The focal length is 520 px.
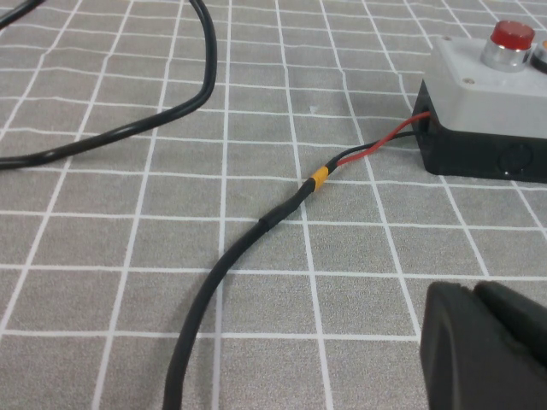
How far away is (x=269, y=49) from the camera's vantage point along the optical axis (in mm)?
472

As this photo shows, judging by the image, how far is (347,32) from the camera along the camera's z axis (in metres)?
0.51

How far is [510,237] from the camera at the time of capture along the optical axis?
0.31m

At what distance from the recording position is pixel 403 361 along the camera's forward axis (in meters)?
0.24

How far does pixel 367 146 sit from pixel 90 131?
19.2 centimetres

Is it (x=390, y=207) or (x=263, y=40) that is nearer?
(x=390, y=207)

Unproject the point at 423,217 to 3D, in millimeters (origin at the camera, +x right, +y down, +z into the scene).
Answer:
(90, 5, 317)

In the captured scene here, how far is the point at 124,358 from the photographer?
0.23 metres

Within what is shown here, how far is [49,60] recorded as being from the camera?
16.73 inches

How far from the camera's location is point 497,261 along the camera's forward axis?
0.962 ft

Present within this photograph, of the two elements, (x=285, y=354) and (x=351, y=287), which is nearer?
(x=285, y=354)

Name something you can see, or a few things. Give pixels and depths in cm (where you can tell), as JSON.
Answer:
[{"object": "yellow band", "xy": [318, 178]}, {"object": "thin black cable", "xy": [172, 112]}, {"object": "button", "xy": [512, 36], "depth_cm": 31.0}]

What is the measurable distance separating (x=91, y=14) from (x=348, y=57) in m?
0.25

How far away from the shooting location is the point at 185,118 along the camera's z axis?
1.243 feet

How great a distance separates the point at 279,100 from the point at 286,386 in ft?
0.79

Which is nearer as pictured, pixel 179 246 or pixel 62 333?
pixel 62 333

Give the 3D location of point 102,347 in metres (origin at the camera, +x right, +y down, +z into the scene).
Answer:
(-0.078, 0.062, 0.236)

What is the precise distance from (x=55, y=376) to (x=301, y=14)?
1.407 feet
